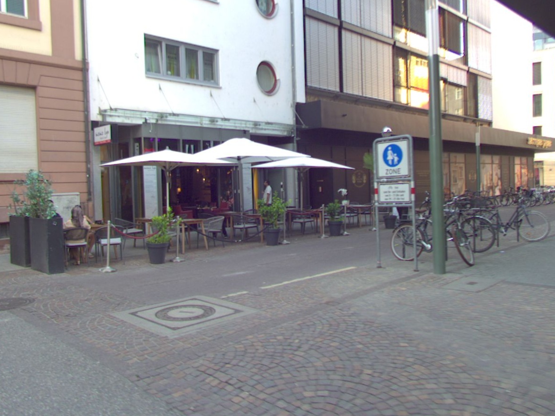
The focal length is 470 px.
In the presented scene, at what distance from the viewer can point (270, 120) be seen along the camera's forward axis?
58.2 ft

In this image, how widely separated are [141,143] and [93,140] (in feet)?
8.34

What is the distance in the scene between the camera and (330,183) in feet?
68.0

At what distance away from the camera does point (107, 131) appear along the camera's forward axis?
12.0 m

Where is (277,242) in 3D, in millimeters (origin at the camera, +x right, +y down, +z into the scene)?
(-19, 849, 12114)

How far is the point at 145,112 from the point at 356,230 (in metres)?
7.68

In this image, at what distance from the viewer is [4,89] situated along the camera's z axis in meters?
11.1

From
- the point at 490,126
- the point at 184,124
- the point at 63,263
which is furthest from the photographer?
the point at 490,126

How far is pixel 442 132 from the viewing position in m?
7.27

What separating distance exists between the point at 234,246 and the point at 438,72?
6557 millimetres

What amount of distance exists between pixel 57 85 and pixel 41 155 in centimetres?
185

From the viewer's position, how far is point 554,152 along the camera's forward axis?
204 feet

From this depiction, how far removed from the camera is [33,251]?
893 centimetres

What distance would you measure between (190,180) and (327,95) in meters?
7.84

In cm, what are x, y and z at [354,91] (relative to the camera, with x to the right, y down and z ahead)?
(343, -510, 2133)

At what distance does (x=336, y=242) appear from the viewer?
1275 cm

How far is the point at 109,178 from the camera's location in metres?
15.3

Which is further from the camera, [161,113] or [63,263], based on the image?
[161,113]

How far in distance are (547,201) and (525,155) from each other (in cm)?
1143

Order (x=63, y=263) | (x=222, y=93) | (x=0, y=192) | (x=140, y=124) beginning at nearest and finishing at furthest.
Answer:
(x=63, y=263) → (x=0, y=192) → (x=140, y=124) → (x=222, y=93)

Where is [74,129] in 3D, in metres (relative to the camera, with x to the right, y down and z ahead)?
(-5.44, -2.05, 12.24)

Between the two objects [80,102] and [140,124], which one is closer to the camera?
[80,102]

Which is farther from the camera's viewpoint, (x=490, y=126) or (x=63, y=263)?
(x=490, y=126)
